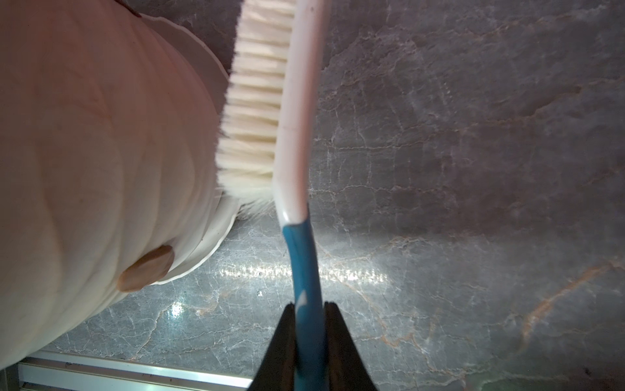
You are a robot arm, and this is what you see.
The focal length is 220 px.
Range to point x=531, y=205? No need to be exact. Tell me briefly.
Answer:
Roughly 6 in from the viewpoint.
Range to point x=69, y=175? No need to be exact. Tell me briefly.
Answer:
Roughly 3 in from the viewpoint.
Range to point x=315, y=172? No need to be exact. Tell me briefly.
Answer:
Roughly 7 in from the viewpoint.
